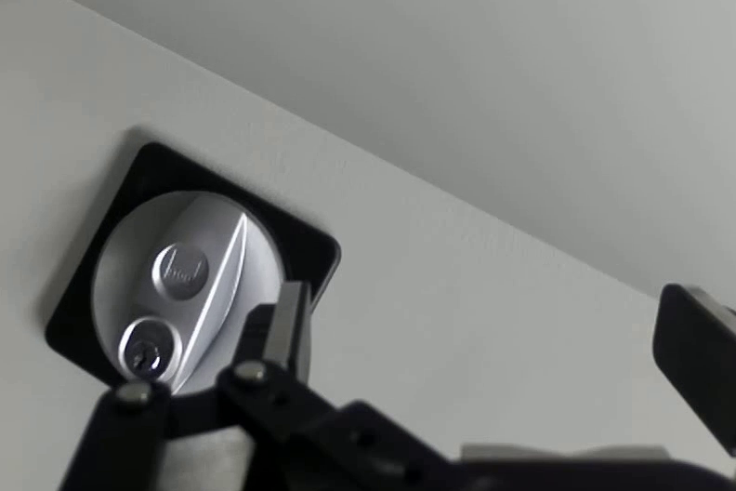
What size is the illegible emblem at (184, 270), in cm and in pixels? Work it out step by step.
True size ≈ 2.0 cm
Endpoints: (184, 244), (184, 299)
Size in the image = 299 − 244 = 55 px
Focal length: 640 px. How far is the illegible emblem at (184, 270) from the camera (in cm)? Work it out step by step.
Depth = focal length × true size / size in the image = 640 × 2.0 / 55 = 23.3 cm
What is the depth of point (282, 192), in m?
0.234
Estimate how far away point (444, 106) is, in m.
0.384
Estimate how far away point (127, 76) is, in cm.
25.0
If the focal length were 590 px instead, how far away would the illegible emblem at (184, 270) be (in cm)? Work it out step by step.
Depth = focal length × true size / size in the image = 590 × 2.0 / 55 = 21.5 cm
